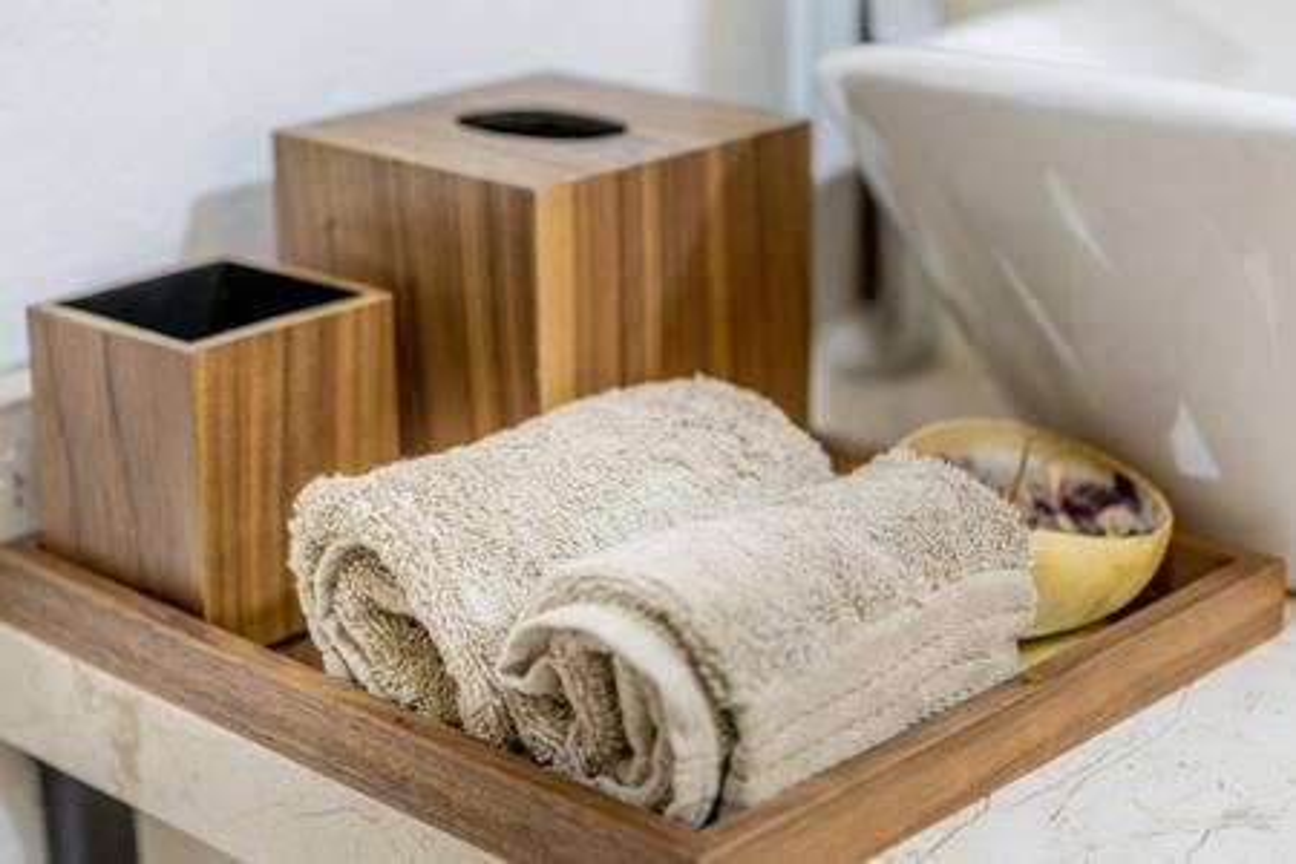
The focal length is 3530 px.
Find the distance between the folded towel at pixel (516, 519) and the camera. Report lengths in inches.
Approximately 40.9 in.
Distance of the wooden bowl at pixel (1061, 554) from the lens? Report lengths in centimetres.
It's about 109.2 cm away.
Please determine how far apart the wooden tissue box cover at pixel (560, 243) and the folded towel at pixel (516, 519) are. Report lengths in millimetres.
It's about 126 mm.
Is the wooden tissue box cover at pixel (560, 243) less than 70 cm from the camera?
no
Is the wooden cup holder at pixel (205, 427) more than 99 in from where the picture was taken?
no
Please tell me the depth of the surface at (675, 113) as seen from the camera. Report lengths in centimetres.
About 122.9 cm.
